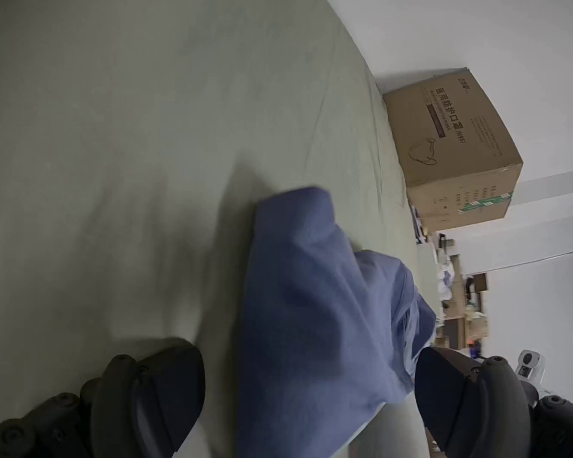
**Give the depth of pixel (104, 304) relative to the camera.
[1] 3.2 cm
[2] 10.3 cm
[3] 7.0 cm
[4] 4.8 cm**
3

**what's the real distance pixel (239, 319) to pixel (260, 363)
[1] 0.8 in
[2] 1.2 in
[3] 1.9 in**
2

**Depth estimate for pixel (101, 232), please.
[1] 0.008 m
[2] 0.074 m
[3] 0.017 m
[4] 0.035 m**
2

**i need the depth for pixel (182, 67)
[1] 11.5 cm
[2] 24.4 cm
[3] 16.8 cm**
1

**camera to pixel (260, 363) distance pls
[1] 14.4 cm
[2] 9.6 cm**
2

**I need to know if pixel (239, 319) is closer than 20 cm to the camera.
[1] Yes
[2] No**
1

